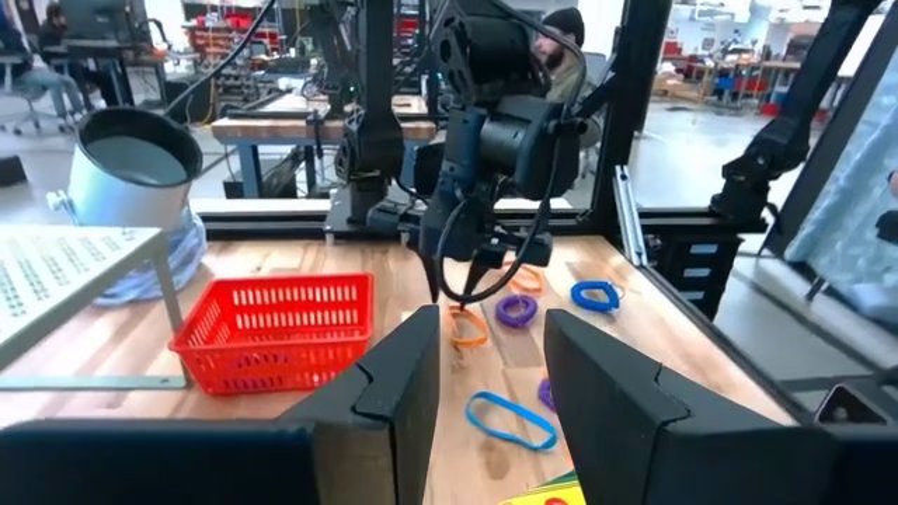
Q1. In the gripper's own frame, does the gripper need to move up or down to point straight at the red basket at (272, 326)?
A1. Down.

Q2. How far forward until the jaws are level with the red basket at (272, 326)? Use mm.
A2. 304 mm.

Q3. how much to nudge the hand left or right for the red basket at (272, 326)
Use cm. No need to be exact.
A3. Left: 19 cm.

